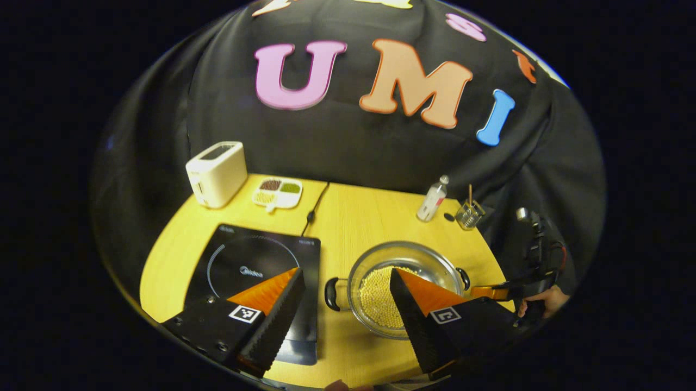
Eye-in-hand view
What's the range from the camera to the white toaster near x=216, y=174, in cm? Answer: 36.6 cm
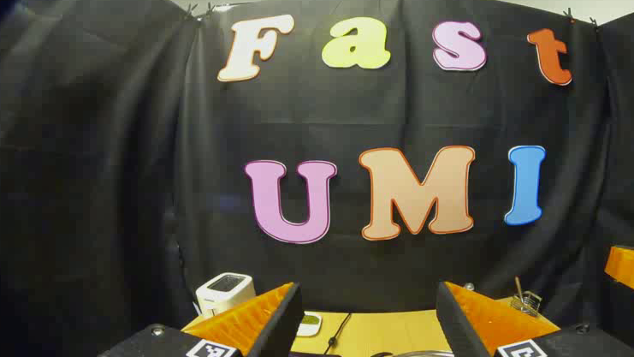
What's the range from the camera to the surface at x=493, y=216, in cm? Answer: 69.8 cm
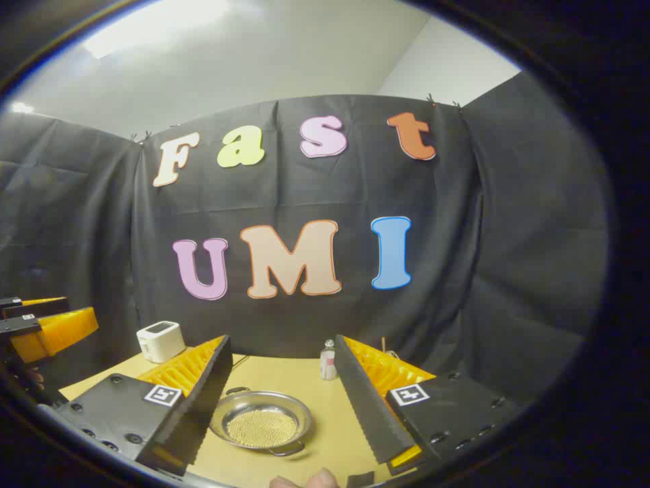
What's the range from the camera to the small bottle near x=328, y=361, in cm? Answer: 62.4 cm
